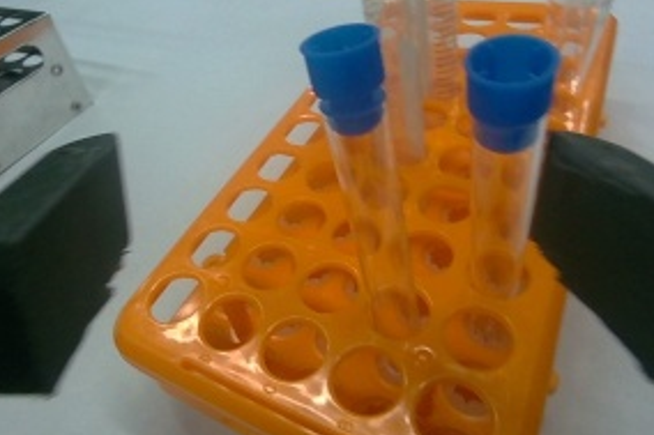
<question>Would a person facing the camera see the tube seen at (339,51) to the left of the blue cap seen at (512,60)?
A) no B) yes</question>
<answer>A</answer>
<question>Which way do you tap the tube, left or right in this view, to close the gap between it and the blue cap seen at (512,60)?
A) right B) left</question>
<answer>A</answer>
